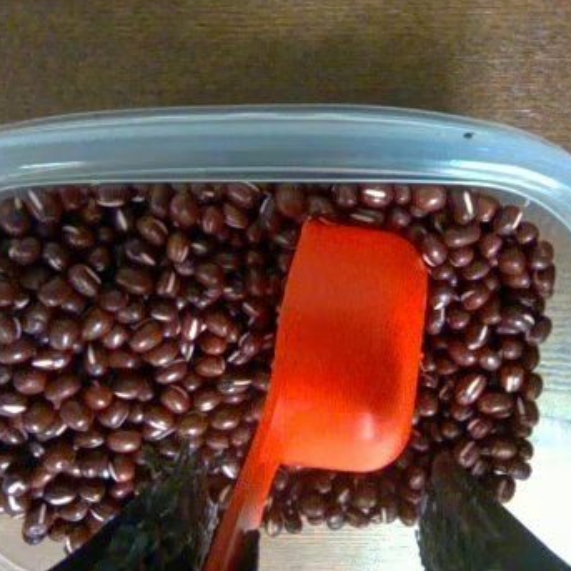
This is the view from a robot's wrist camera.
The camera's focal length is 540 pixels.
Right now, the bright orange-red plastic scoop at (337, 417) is 12 millimeters from the gripper tips.
